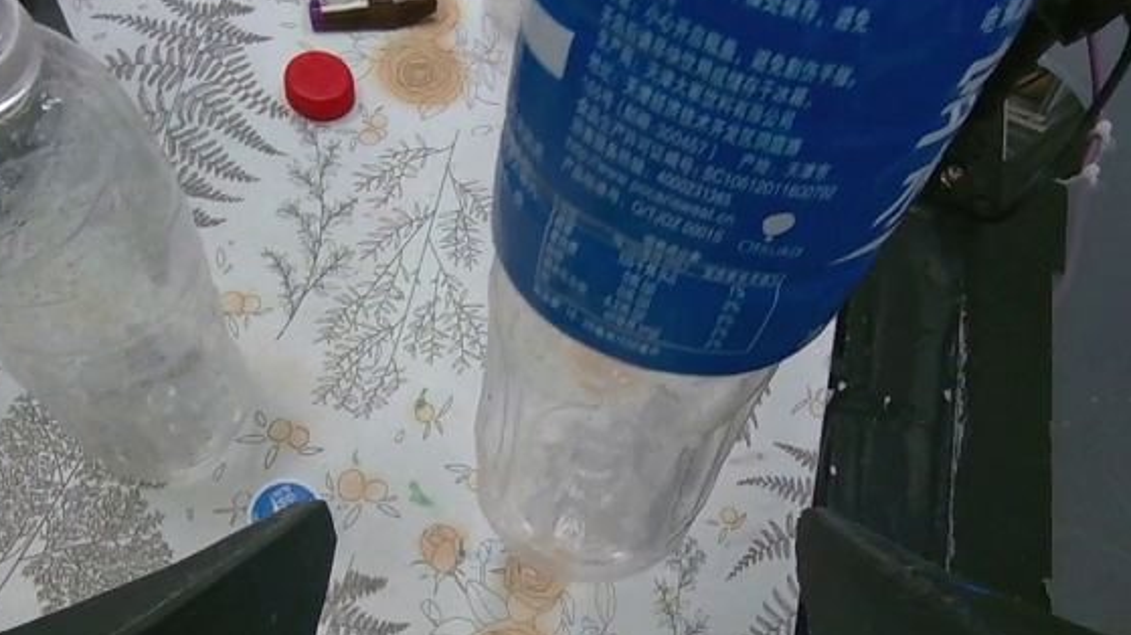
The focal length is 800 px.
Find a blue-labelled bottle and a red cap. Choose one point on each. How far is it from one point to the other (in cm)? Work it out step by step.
Blue-labelled bottle: pixel (735, 108), depth ≈ 8.6 cm
Red cap: pixel (316, 77), depth ≈ 36.6 cm
Difference across the image ≈ 18.6 cm
Depth difference = 36.6 - 8.6 = 28.0 cm
Distance = √(difference across the image² + depth difference²) = √(18.6² + 28.0²) = 33.6 cm
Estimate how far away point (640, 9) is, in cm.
8.3
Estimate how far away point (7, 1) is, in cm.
14.0
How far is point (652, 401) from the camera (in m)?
0.132
